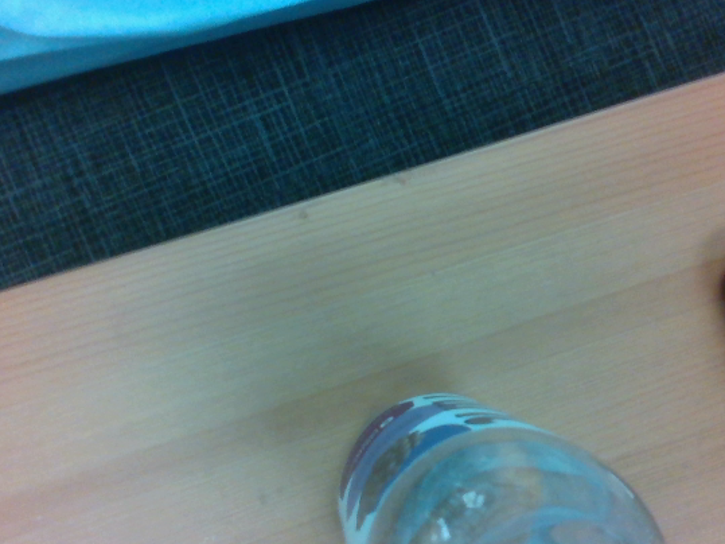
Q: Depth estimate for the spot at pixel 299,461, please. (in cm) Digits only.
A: 30.2
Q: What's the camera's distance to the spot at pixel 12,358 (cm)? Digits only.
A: 29.4
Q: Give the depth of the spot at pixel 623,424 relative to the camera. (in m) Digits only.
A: 0.315
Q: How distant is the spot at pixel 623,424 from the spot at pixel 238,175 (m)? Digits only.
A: 0.555
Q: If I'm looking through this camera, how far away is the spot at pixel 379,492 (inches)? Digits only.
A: 8.6
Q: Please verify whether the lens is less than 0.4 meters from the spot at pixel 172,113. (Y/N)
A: N
